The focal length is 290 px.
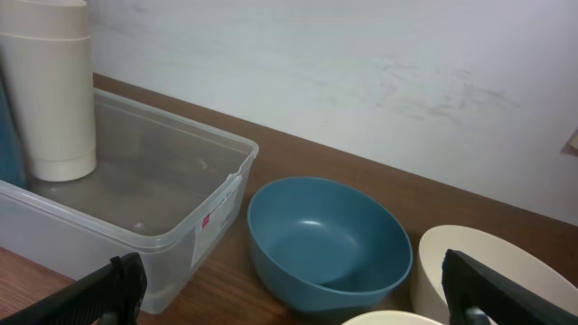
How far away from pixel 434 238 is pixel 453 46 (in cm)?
36.1

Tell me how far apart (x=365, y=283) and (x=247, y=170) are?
6.71 inches

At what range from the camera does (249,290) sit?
285 mm

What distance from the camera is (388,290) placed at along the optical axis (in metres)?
0.234

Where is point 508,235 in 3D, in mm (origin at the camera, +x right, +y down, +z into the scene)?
(374, 125, 490)

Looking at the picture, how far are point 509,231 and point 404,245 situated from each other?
341 mm

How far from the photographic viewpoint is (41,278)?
0.829 ft

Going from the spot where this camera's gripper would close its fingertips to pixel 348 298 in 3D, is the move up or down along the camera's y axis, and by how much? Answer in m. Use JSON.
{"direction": "down", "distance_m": 0.072}

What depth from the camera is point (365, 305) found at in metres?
0.237

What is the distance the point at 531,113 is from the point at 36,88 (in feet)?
2.374

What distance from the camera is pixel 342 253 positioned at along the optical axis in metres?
0.353

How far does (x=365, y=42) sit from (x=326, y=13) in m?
0.090

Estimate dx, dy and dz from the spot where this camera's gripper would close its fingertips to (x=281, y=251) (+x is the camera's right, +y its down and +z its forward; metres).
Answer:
(-0.006, 0.068, 0.241)

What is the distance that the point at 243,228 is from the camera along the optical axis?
35.7cm

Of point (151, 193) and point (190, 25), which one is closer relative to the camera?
point (151, 193)

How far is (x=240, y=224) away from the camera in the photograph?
14.31 inches

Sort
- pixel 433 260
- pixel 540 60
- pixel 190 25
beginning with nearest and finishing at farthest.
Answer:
pixel 433 260
pixel 540 60
pixel 190 25

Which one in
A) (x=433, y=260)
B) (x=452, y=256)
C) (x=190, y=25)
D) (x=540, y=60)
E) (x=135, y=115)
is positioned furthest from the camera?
(x=190, y=25)

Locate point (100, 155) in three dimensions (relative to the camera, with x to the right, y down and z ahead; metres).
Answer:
(-0.263, -0.008, 0.412)

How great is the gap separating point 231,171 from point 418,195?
1.189 feet

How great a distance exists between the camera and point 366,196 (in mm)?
354

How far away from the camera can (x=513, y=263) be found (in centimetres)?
33.4

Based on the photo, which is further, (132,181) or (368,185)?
(368,185)

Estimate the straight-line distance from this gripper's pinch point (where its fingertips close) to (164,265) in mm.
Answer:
150

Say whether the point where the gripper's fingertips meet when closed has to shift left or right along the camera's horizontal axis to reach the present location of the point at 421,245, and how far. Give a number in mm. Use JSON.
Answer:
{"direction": "right", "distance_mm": 140}

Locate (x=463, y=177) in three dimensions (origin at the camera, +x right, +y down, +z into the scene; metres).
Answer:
(0.363, 0.033, 0.596)

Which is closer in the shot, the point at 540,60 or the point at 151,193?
the point at 151,193
